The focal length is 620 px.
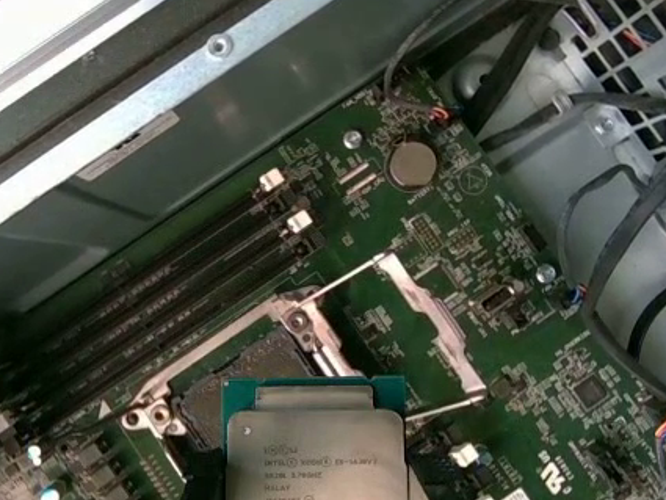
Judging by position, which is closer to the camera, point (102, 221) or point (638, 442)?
point (102, 221)

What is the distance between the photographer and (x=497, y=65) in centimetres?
28.5

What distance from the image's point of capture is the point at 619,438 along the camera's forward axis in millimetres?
275

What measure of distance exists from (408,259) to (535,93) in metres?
0.10

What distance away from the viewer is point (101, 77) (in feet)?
0.39

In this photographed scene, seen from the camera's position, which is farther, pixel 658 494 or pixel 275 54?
pixel 658 494

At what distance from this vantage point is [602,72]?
27.7 centimetres

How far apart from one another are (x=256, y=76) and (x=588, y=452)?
214 millimetres

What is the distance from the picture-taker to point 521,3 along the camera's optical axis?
11.34 inches

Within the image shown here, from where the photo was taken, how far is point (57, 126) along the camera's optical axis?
0.398 feet

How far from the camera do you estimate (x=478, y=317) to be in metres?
0.27

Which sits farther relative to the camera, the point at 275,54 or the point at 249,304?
the point at 249,304

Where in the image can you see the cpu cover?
(444,322)

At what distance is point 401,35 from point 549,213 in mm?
111

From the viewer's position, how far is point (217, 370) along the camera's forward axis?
10.33 inches

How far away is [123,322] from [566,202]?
0.674 feet

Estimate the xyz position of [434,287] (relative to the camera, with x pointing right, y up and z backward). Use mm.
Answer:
(43, -16, -272)

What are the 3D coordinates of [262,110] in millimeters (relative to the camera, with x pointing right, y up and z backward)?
(-24, 47, -206)
